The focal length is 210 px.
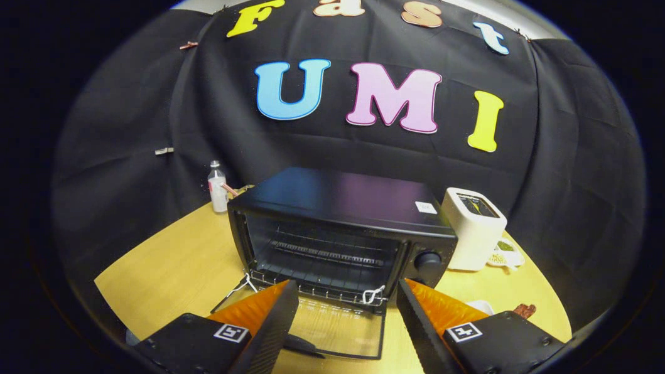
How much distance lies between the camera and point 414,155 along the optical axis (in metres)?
0.76

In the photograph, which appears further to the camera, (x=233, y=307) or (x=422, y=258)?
(x=422, y=258)

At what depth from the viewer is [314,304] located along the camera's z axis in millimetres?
301

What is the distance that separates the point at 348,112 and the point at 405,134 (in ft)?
0.79

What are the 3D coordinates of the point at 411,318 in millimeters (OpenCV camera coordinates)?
(44, 86, 88)

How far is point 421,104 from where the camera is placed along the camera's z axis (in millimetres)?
693

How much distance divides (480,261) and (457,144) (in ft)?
1.88

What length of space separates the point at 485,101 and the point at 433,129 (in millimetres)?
319

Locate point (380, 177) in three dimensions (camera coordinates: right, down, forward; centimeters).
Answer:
(10.4, -2.3, 43.6)

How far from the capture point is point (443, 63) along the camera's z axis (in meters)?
0.61

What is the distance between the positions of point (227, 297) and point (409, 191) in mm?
406

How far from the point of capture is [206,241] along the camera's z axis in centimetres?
45.2

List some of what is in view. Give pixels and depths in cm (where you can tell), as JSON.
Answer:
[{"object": "small bottle", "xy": [217, 187], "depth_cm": 56.8}, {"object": "black toaster oven", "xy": [341, 218], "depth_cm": 25.3}, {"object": "wire rack", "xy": [322, 262]}, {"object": "white slot toaster", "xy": [474, 226], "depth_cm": 33.5}, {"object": "small plate", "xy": [507, 256], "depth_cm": 36.7}]

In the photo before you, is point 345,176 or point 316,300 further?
point 345,176

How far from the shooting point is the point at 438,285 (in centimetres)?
33.3

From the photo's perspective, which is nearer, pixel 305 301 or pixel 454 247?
pixel 454 247

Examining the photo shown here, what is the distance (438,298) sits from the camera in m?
0.10

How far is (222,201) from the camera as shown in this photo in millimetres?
589
